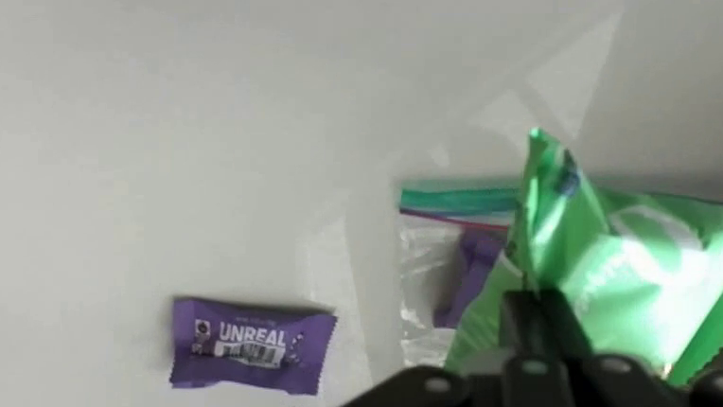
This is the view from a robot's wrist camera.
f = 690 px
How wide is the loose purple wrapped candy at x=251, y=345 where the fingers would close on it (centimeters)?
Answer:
3.8 centimeters.
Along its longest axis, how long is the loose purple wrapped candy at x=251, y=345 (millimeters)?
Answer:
72 millimeters.
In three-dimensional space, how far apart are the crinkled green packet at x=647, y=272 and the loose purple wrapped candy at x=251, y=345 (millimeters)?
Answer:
208 millimeters.
